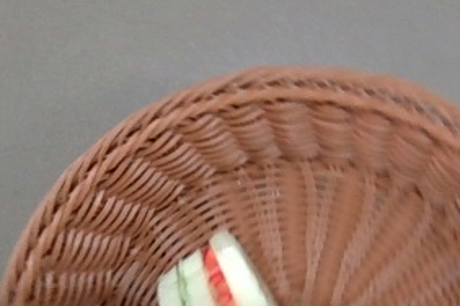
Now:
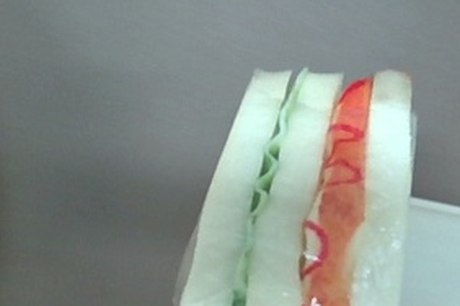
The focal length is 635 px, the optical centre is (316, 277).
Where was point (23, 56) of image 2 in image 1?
out of view
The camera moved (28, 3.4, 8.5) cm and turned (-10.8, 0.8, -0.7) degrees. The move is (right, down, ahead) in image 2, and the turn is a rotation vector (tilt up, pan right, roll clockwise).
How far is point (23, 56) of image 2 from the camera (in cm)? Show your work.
Match in image 1: out of view, so can't triangulate
Estimated depth ≈ 26.2 cm
